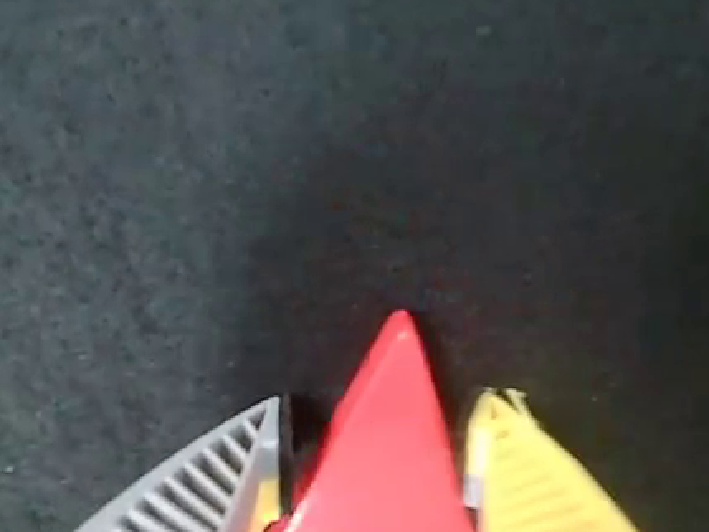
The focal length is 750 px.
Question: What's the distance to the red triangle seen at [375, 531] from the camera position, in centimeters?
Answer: The depth is 11.2 centimeters.

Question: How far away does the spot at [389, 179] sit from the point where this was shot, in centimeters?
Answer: It's about 9.4 centimeters away.

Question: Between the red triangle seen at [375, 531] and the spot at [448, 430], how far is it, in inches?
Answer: Straight line: 0.8 inches.

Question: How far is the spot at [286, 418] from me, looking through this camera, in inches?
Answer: The spot at [286, 418] sits about 4.2 inches away.

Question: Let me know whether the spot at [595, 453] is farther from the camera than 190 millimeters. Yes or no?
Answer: no

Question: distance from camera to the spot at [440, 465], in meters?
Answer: Somewhere near 0.109 meters.

